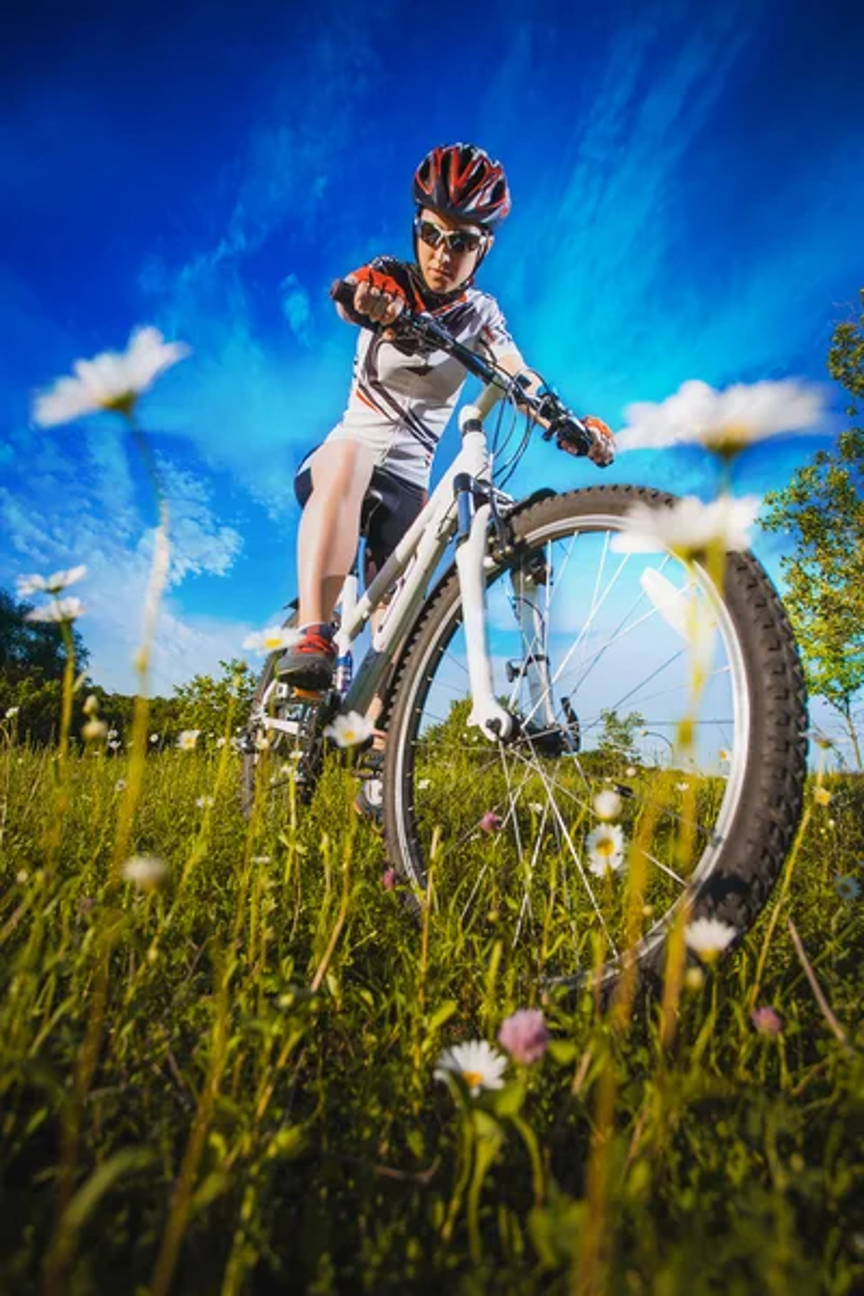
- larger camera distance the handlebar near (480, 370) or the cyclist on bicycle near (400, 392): cyclist on bicycle
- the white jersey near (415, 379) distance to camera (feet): 5.9
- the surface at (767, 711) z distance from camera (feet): 3.0
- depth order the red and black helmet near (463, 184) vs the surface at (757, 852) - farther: red and black helmet near (463, 184)
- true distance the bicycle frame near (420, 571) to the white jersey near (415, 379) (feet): 1.9
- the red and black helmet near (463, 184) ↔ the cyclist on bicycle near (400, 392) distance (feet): 1.5
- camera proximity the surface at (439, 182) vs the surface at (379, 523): surface at (439, 182)
